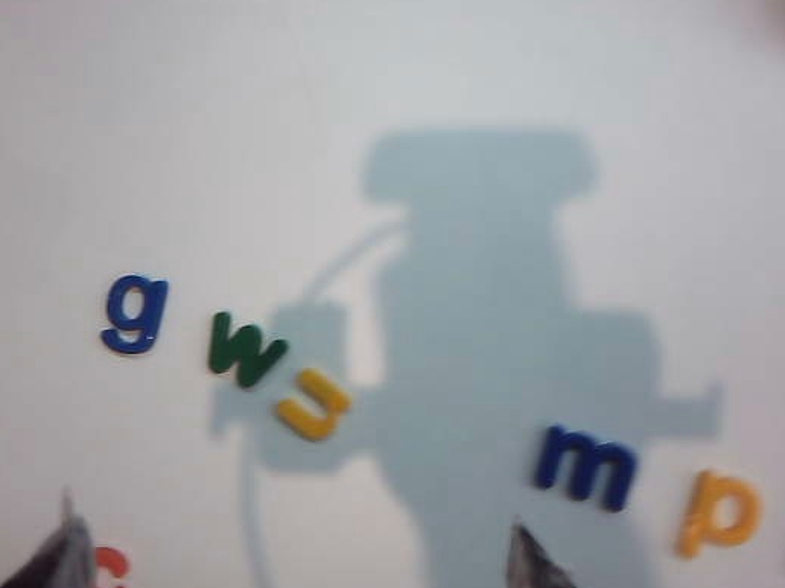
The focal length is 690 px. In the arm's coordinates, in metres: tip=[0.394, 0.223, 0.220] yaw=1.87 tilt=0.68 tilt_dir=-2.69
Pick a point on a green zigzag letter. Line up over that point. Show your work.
Green zigzag letter: pixel (238, 350)
Spot straight below the gripper: (397, 415)
Error right in the picture ≈ -0.064 m
Error up in the picture ≈ 0.025 m
Picture right, in the arm's axes = (cos(yaw), sin(yaw)) = (cos(1.87), sin(1.87)) = (-0.295, 0.956)
Picture up, in the arm's axes = (-sin(yaw), cos(yaw)) = (-0.956, -0.295)
Move = error right × picture right + error up × picture up = -0.064 × (-0.295, 0.956) + 0.025 × (-0.956, -0.295) = (-0.005, -0.069) m
New position = tip + move = (0.394, 0.223) + (-0.005, -0.069) = (0.389, 0.154) m
Length of the move = √((-0.005)² + (-0.069)²) = 0.069 m
Lined up before moving (within 0.02 m)? 0.069 ≥ 0.02, so no
